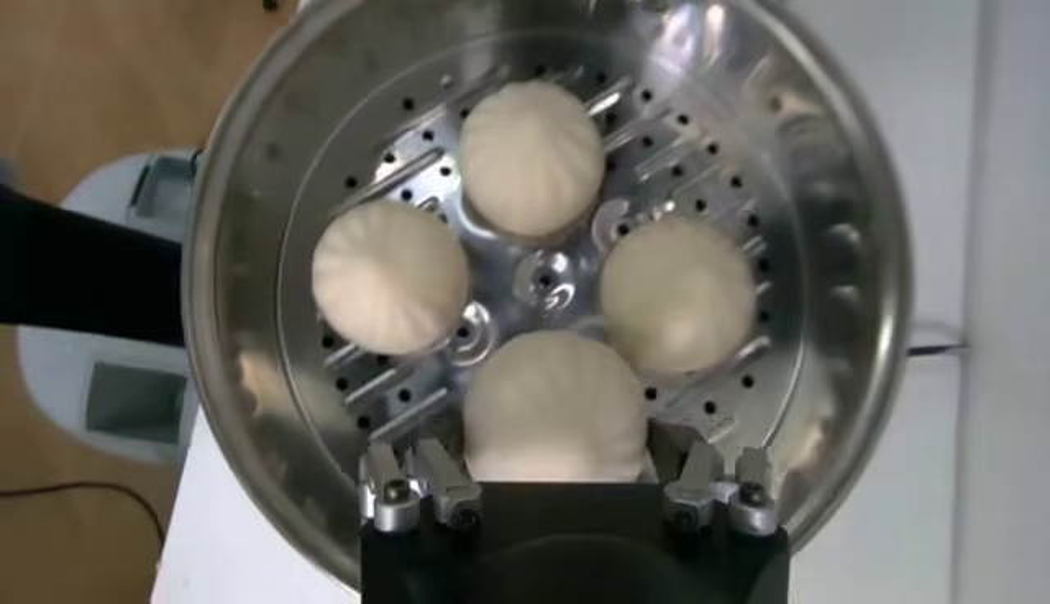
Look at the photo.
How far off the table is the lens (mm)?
434 mm
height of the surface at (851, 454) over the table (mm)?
219 mm
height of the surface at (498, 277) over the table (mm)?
151 mm
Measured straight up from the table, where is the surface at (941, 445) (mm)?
0 mm
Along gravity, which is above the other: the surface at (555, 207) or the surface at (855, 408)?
The surface at (855, 408)
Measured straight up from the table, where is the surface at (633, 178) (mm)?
155 mm
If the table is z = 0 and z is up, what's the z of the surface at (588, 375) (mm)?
238 mm
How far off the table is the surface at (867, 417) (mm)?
219 mm
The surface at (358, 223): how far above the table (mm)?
195 mm
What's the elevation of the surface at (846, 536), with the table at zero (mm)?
0 mm
